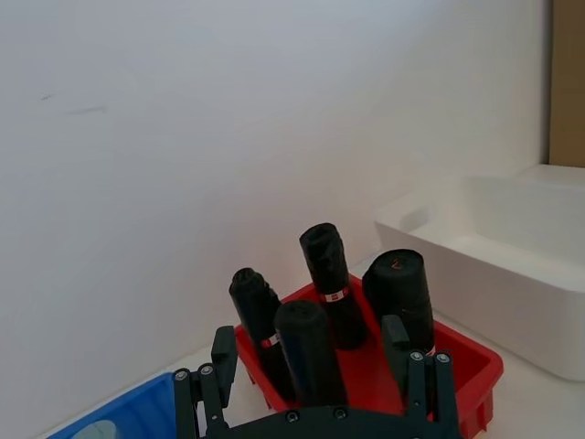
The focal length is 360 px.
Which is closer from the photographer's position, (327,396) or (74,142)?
(327,396)

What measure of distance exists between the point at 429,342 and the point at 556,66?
0.723 metres

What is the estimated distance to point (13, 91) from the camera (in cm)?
36.7

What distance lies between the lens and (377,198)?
626mm

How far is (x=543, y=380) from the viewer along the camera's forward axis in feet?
1.134

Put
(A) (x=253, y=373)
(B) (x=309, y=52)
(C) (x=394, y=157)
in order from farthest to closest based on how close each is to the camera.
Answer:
(C) (x=394, y=157)
(B) (x=309, y=52)
(A) (x=253, y=373)

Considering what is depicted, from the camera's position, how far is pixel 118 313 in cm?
46.1

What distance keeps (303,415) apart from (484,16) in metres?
0.760

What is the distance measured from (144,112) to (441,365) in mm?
413

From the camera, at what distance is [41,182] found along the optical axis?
1.291ft

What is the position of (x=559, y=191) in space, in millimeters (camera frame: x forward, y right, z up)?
(453, 337, 29)

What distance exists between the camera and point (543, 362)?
1.130ft

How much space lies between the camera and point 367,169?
60.3 cm

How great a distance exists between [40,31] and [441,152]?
0.624 metres

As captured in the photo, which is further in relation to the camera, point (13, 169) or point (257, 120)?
point (257, 120)

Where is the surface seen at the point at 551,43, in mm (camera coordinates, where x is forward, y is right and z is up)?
(748, 539, 358)

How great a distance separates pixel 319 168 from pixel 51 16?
0.372m

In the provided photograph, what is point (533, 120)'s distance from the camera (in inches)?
30.73

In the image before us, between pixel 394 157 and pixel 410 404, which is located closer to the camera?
pixel 410 404

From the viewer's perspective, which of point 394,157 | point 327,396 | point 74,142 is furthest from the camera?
point 394,157

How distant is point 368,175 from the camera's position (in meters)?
0.607

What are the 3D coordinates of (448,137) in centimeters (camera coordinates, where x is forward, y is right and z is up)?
(67.5, 29.0, 14.4)

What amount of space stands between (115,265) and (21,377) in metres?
0.165
